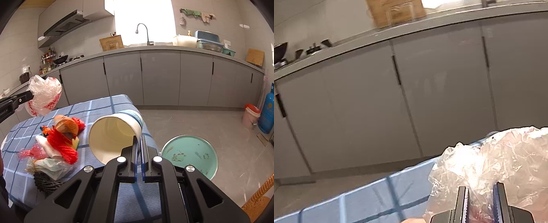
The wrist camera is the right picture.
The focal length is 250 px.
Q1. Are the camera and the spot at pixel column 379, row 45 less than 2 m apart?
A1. yes

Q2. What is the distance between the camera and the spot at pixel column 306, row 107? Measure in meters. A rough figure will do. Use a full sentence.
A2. The depth of the spot at pixel column 306, row 107 is 1.4 m.

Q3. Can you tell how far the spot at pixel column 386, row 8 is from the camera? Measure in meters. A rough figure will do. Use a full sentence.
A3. The depth at the spot at pixel column 386, row 8 is 1.5 m.

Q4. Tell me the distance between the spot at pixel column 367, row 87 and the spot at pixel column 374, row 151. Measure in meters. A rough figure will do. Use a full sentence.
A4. Between the spot at pixel column 367, row 87 and the spot at pixel column 374, row 151, the distance is 0.4 m.

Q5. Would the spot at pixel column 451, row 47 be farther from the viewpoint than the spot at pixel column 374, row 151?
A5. no

